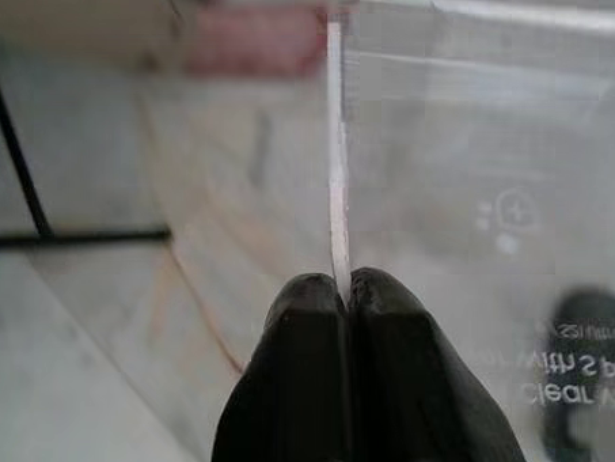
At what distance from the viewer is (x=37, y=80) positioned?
86.1 centimetres

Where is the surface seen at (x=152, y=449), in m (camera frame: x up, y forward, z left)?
(-0.305, 0.755, 0.217)

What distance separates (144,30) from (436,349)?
22.26 inches

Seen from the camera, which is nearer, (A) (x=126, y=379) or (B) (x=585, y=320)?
(B) (x=585, y=320)

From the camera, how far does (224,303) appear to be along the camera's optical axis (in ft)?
2.401

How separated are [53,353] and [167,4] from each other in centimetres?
53.7

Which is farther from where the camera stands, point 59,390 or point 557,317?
point 59,390

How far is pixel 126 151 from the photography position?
82.0 centimetres

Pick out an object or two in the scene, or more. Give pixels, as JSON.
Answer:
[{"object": "clear plastic container", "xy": [512, 158]}]

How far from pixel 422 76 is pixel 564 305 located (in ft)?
0.250

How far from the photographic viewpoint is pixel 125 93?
83.1cm

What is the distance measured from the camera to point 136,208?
0.804 m

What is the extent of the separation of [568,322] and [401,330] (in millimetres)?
102

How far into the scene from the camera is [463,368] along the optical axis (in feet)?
0.222

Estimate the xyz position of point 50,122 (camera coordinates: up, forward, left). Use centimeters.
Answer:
(16.8, 85.2, 39.9)

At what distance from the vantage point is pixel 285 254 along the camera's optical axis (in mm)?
708

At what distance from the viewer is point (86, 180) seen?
2.727 ft

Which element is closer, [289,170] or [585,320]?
[585,320]
